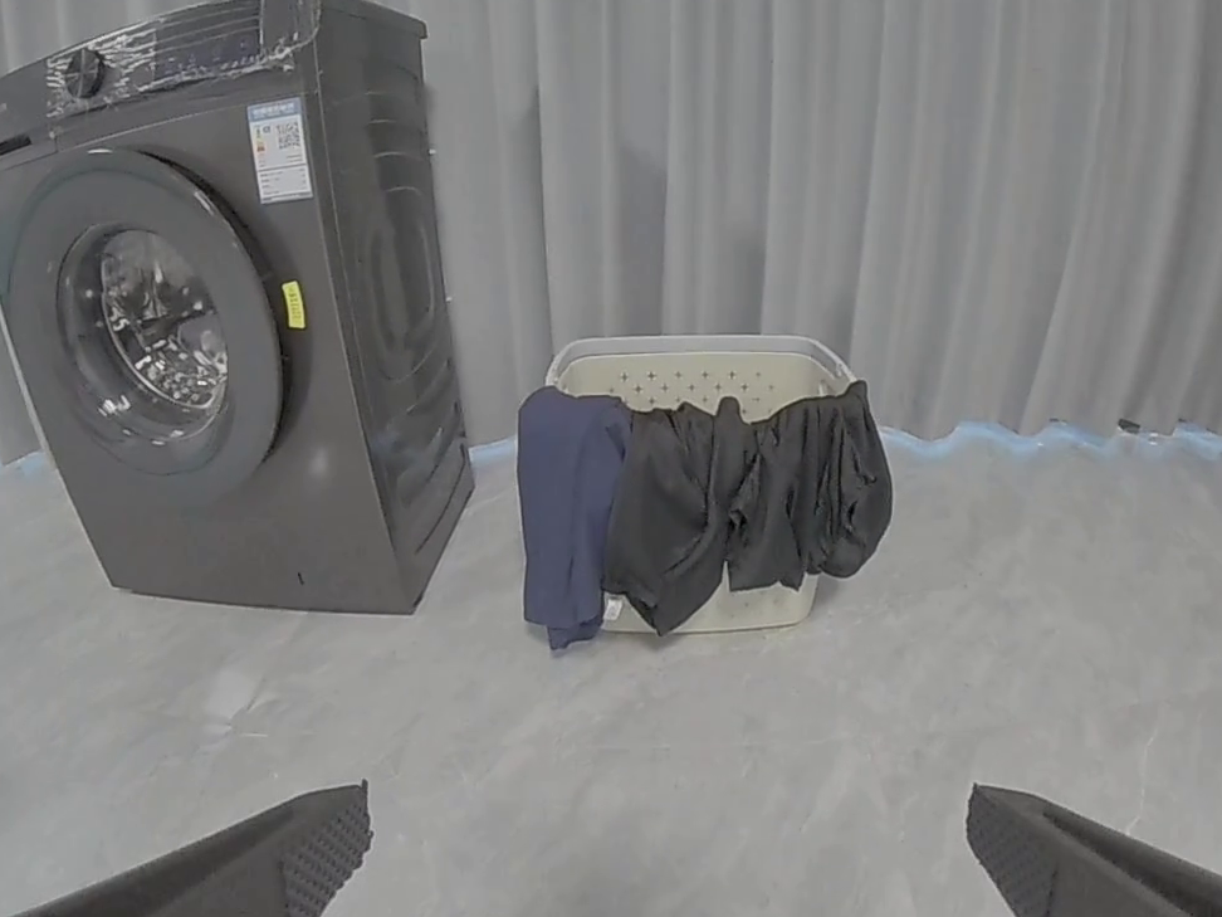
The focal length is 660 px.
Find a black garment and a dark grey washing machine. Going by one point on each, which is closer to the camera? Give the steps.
Black garment: pixel (738, 502), depth ~ 73.0 cm
Dark grey washing machine: pixel (201, 194), depth ~ 59.7 cm
Compare the depths: 59.7 < 73.0
Closer: dark grey washing machine
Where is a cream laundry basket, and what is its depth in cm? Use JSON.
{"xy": [654, 375], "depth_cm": 97.2}
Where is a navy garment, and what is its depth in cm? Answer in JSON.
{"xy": [570, 442], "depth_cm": 71.7}
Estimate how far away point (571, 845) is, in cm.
62.6
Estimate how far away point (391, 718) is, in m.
0.77
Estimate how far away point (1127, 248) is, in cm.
119.6
